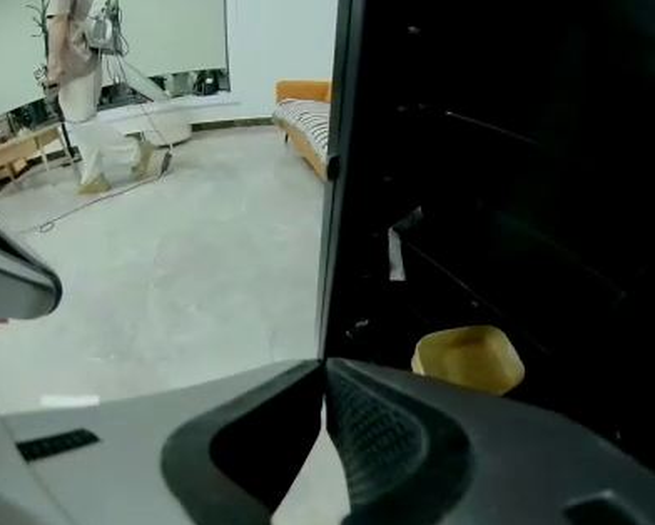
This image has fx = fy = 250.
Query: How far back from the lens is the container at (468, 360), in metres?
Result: 0.362 m
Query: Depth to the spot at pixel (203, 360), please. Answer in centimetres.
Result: 61.0 cm
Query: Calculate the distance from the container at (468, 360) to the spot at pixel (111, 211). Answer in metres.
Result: 1.633 m
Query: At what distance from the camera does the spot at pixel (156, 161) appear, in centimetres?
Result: 163.2 cm
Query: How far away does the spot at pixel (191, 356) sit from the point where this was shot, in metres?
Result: 0.611 m
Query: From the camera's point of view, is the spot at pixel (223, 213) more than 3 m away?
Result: No
